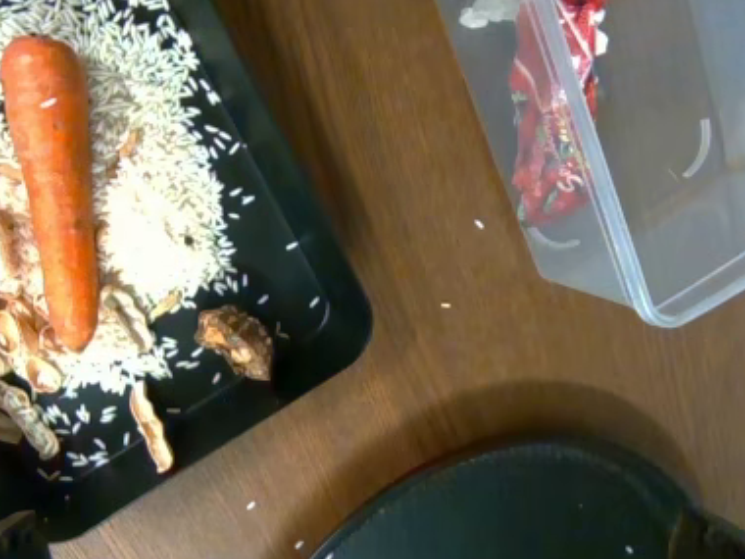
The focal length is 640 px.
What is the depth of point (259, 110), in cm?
29.0
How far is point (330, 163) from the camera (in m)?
0.33
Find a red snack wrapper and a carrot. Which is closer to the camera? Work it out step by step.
Red snack wrapper: at (547, 179), depth: about 31.5 cm
Carrot: at (42, 69), depth: about 24.9 cm
Depths: 24.9 < 31.5
Closer to the camera: carrot
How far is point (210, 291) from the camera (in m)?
0.31
